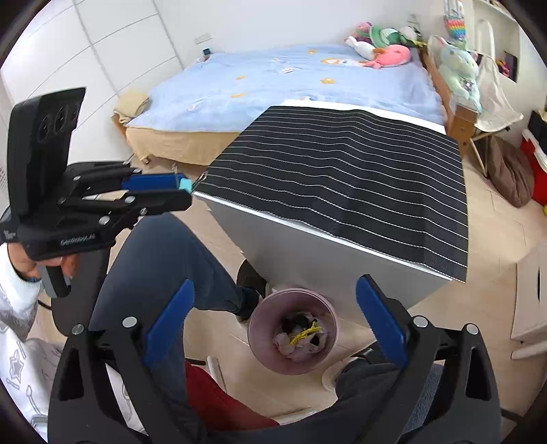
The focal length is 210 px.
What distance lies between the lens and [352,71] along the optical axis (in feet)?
2.449

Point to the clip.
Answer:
(185, 184)

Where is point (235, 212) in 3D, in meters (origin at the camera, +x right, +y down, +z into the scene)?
(-0.057, -0.014, 0.312)

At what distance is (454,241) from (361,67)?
1009mm

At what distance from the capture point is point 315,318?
23.07 inches

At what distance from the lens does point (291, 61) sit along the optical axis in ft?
3.263

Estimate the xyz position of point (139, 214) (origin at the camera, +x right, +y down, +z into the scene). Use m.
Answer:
(-0.093, -0.005, 0.125)

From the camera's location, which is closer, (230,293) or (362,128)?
(362,128)

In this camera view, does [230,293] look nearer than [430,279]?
No

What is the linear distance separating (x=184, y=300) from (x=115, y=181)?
0.433 feet

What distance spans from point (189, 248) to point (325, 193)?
0.225m

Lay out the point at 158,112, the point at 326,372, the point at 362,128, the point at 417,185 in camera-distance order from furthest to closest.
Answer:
the point at 158,112
the point at 326,372
the point at 362,128
the point at 417,185

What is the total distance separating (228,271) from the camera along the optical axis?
790 millimetres

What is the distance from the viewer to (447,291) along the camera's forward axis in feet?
1.714

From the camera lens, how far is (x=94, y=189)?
0.134 meters

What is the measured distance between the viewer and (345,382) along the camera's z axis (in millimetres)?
230

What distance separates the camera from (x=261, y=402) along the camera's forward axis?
48.0 cm

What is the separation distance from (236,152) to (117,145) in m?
1.954
